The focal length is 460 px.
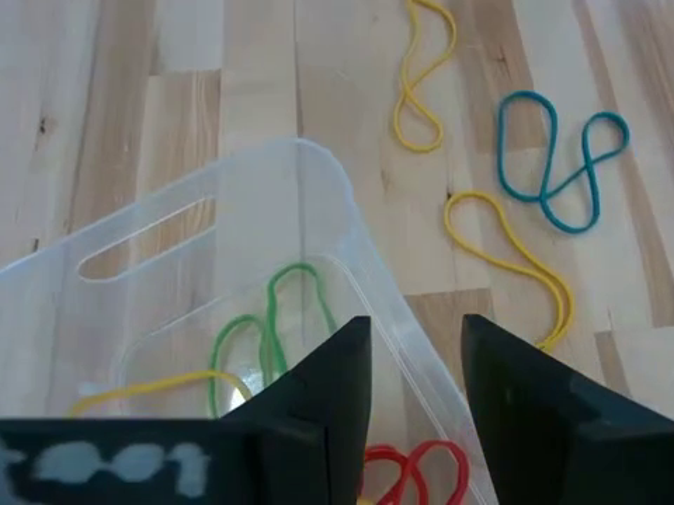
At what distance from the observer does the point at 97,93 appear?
0.280 meters

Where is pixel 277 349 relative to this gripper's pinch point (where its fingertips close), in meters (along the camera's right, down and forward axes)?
(-0.047, 0.025, 0.105)

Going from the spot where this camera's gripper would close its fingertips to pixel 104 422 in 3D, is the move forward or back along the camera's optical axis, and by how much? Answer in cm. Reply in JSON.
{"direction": "back", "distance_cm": 7.1}

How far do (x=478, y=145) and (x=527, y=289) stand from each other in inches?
3.25

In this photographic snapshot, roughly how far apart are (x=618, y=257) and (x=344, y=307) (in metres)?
0.135

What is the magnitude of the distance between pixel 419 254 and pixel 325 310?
0.174ft

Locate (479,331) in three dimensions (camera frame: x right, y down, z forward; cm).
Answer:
(3.0, 1.6, 9.2)

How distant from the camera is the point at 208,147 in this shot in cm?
25.8

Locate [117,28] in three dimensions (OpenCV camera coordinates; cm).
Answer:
(-13.6, -14.0, 29.7)

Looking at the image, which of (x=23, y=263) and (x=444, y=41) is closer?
(x=23, y=263)

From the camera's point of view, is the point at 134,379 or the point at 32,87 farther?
the point at 32,87

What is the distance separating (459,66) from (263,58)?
4.58 inches

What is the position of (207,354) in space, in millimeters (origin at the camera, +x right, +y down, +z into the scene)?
(-60, 47, 217)

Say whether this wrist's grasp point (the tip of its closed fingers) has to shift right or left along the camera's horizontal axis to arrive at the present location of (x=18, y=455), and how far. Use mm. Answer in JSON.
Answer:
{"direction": "left", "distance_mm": 45}

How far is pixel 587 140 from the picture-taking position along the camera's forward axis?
23.2 cm

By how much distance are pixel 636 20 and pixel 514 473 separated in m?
0.296

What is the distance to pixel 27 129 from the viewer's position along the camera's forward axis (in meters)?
0.277

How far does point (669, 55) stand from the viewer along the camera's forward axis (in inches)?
9.68

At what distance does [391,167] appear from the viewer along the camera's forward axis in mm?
240

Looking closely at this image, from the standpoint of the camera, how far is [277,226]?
236 mm

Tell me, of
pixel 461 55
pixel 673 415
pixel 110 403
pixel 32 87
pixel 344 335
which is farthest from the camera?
pixel 32 87

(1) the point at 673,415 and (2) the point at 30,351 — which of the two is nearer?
(1) the point at 673,415

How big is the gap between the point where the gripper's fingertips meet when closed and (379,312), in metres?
0.106

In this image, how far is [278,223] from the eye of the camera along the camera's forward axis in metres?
0.236

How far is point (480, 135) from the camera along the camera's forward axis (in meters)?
0.241

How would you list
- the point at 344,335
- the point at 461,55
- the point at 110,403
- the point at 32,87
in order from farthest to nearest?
the point at 32,87, the point at 461,55, the point at 110,403, the point at 344,335

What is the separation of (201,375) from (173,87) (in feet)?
0.551
